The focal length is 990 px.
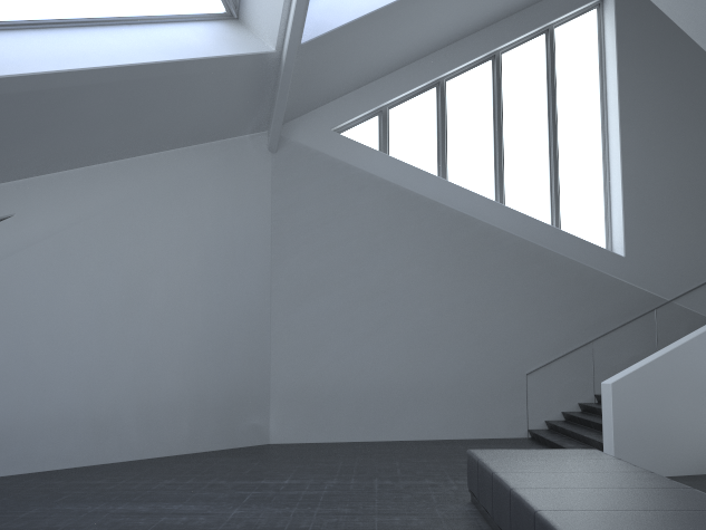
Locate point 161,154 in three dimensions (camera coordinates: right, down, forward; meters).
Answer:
(-3.27, -1.88, 16.77)

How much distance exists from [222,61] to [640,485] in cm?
1065

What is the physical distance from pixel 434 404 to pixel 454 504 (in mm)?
8641

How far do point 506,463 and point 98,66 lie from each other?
817 cm

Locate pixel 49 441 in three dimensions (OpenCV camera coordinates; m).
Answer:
(-4.39, 2.55, 14.39)

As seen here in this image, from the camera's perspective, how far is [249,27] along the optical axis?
1751cm

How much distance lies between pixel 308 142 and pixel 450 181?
3.29 m

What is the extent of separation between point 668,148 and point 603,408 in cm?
988

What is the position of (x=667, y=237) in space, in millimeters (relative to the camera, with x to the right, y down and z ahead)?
(6764, -604, 21319)

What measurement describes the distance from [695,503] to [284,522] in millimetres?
4190

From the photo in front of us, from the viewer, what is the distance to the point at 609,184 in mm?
21637

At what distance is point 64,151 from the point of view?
14.7m

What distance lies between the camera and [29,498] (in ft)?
37.9

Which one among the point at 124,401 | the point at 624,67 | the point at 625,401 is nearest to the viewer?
the point at 625,401

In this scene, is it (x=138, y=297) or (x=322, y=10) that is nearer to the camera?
(x=138, y=297)

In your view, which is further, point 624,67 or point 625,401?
point 624,67

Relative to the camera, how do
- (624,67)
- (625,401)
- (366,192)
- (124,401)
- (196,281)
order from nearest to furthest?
1. (625,401)
2. (124,401)
3. (196,281)
4. (366,192)
5. (624,67)

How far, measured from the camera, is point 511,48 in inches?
842

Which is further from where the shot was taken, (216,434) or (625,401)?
(216,434)

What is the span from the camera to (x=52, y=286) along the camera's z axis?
573 inches

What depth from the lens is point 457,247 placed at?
790 inches

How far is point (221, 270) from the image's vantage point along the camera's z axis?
17796mm

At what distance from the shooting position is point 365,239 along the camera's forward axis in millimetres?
19570
